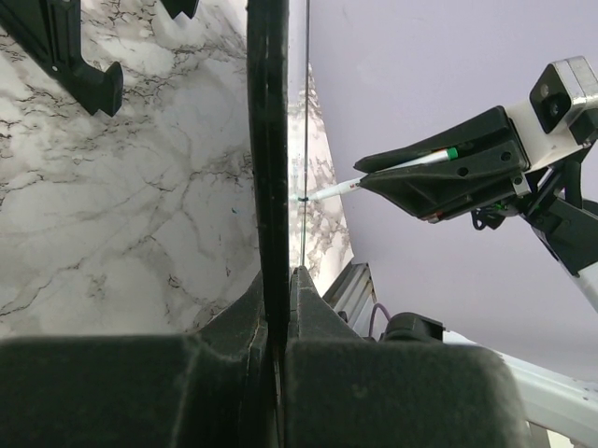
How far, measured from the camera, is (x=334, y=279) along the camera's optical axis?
0.591 m

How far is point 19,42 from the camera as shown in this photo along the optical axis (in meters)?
0.188

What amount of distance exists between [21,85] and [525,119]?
0.346 metres

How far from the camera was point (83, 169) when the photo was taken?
211mm

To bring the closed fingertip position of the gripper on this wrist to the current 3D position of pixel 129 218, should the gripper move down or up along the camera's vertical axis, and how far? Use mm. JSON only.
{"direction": "up", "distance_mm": 25}

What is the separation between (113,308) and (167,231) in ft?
0.230

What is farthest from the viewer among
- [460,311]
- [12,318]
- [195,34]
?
[460,311]

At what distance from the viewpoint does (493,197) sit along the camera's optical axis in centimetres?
30.6

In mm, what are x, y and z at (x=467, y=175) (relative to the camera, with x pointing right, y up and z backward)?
(131, 42, -288)

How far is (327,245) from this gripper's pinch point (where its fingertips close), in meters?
0.440

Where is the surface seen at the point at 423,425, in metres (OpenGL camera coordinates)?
(0.010, -0.016, -0.029)

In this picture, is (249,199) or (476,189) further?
(249,199)

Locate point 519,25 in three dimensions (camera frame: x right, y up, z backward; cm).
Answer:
(35.3, 32.9, -58.6)

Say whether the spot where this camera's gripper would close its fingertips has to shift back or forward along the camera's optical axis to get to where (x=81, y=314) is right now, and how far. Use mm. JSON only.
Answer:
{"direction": "forward", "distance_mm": 47}

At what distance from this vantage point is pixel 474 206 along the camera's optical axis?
31.8 cm

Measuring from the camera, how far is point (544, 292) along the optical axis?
0.673 m

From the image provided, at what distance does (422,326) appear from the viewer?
0.461 metres

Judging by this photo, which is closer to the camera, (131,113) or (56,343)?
(56,343)

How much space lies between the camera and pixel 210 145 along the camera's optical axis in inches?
13.14

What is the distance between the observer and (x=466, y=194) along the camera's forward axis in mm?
309

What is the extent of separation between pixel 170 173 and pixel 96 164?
6.4 centimetres

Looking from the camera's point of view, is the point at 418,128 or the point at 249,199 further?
the point at 418,128

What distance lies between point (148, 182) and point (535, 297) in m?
0.712

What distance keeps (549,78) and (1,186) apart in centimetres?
35.4

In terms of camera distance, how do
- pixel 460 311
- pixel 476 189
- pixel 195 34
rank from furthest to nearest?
1. pixel 460 311
2. pixel 195 34
3. pixel 476 189

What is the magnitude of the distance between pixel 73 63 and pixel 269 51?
0.622 feet

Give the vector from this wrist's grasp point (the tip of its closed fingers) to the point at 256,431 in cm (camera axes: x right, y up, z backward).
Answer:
(-0.2, -2.1, 7.8)
